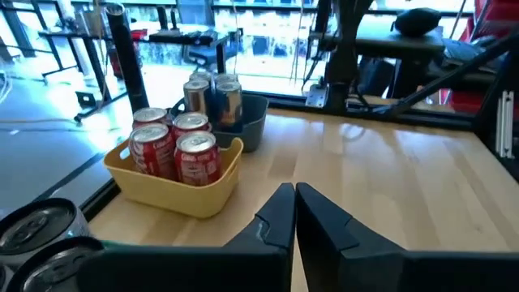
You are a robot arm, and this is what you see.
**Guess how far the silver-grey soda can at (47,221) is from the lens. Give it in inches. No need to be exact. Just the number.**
8

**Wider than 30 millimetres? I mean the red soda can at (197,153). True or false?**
true

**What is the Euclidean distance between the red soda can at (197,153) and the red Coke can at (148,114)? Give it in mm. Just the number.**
151

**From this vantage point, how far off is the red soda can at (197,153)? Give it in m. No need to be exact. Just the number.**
0.36

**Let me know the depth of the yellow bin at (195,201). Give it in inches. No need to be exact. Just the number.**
15

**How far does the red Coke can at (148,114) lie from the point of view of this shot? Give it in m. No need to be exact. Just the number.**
0.44

